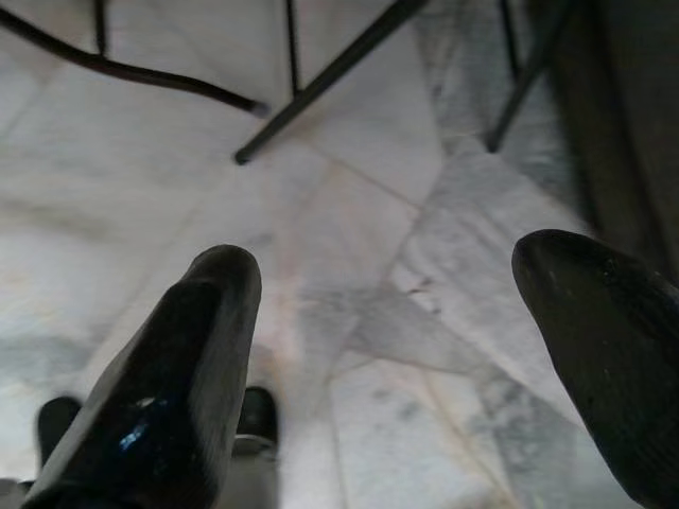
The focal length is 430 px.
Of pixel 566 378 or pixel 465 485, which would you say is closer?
pixel 566 378

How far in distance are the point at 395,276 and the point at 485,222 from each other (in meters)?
0.18

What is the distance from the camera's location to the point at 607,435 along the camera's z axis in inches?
2.82

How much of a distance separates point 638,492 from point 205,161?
0.69 metres

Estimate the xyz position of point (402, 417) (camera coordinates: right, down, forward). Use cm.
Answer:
(9.3, 25.2, 64.9)

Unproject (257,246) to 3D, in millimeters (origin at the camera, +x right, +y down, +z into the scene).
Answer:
(-131, -7, 669)

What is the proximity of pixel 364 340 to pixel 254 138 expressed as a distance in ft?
1.13

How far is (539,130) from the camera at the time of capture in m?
0.77

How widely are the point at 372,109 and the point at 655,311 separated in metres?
0.71

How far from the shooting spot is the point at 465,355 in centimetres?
67.3

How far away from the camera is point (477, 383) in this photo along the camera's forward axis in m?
0.67

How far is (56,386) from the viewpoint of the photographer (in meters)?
0.61

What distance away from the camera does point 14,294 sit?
629 mm

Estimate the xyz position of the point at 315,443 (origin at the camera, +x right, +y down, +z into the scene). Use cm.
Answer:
(-3.8, 28.5, 63.1)

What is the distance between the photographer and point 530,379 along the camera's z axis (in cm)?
67.7

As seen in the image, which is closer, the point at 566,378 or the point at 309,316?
the point at 566,378

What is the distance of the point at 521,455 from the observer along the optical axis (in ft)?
2.16

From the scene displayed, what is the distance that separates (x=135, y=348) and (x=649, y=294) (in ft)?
0.26

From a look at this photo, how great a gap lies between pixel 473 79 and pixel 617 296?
0.80 m

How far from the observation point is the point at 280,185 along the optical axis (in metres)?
0.69
